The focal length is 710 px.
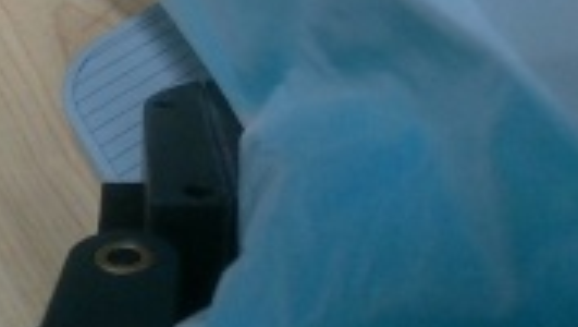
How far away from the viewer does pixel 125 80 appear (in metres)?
0.131

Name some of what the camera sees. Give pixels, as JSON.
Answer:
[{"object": "translucent plastic bag", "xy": [481, 50]}]

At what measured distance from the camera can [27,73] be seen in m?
0.135

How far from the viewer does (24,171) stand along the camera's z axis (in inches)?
4.92

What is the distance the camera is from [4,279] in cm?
11.5

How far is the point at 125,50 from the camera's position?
5.37 inches

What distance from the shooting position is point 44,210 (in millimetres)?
122

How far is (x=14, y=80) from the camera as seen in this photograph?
0.134 metres

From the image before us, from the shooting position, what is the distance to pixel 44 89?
134mm
